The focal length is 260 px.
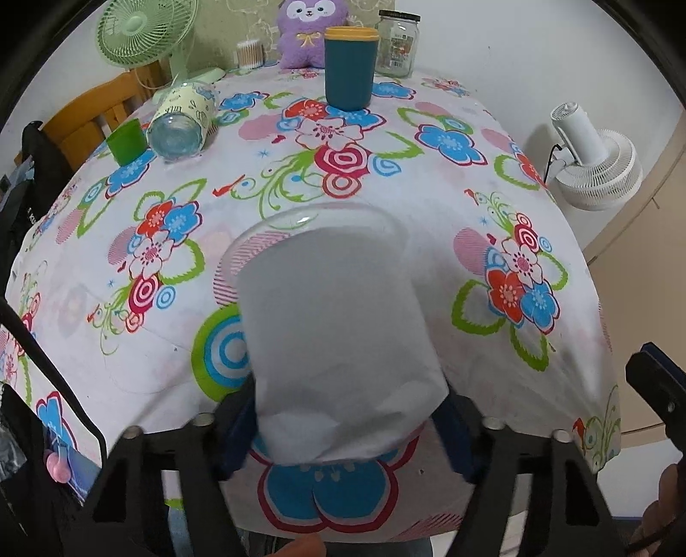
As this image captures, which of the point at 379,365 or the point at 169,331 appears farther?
the point at 169,331

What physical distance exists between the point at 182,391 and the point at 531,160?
95.0 centimetres

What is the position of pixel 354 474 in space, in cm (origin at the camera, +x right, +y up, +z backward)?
(0.4, -8.1, -10.3)

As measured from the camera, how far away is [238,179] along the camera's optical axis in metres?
0.188

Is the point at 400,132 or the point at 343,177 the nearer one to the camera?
the point at 343,177

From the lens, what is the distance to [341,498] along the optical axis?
97 millimetres

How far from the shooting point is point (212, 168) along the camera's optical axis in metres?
0.197

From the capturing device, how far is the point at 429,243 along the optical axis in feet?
0.538

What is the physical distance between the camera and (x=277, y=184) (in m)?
0.184

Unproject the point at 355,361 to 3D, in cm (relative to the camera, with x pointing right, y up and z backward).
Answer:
(0.3, -2.1, -8.6)

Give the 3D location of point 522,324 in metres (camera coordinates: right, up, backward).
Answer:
(0.114, -0.017, -0.141)

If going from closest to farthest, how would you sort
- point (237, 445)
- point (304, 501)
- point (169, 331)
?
point (237, 445) → point (304, 501) → point (169, 331)

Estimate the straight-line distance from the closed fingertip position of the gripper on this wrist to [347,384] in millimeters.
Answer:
48

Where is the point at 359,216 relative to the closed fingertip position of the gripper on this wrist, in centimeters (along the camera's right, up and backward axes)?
(1.0, 9.0, -4.1)

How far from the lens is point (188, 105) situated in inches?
6.48

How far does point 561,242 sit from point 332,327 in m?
0.231

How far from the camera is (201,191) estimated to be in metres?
0.182

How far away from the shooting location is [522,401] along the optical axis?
11.9 cm

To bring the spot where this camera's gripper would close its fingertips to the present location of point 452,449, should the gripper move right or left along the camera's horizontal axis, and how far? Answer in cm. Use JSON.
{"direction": "right", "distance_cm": 3.7}

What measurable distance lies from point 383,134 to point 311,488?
288mm

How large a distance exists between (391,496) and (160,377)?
0.447 ft

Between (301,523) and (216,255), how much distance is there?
0.528 feet

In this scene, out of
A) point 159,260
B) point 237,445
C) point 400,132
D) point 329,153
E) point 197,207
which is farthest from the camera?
point 400,132

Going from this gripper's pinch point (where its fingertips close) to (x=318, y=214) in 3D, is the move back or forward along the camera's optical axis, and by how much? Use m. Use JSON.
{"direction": "forward", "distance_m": 0.040}

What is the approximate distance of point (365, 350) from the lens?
0.287 feet

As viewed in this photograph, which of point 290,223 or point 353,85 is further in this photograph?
point 353,85

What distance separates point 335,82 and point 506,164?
213 mm
